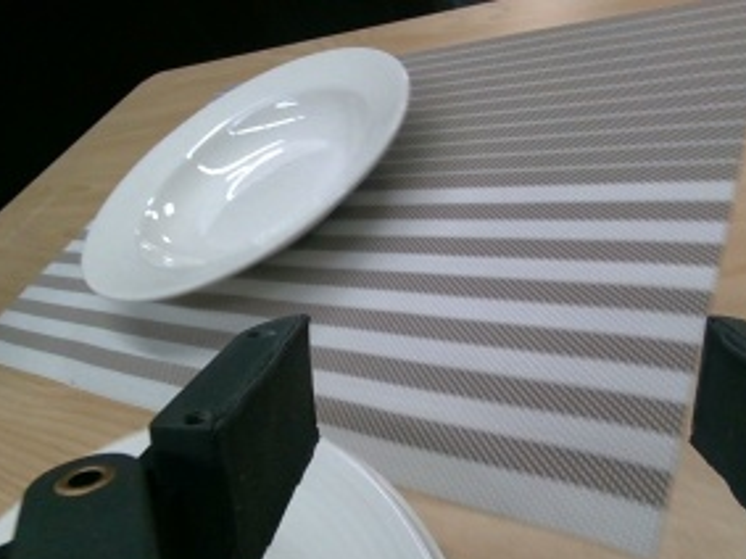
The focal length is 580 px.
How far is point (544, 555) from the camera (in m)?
0.166
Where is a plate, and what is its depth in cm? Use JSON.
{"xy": [262, 162], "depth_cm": 37.5}
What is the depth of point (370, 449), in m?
0.211
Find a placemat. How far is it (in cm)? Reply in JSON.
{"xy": [499, 283], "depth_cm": 23.9}
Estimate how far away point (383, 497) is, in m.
0.133
